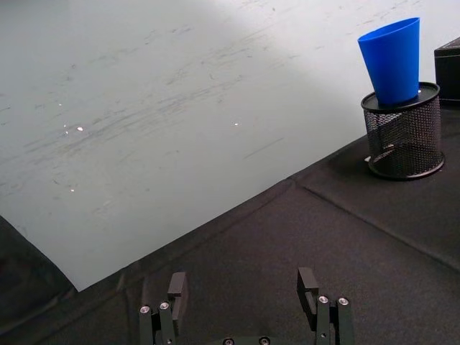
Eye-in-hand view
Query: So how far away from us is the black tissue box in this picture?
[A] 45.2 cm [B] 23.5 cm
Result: A
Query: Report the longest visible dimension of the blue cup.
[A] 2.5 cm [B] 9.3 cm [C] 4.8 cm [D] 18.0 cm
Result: B
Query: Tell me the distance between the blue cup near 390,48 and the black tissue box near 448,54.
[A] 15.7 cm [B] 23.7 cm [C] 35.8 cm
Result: B
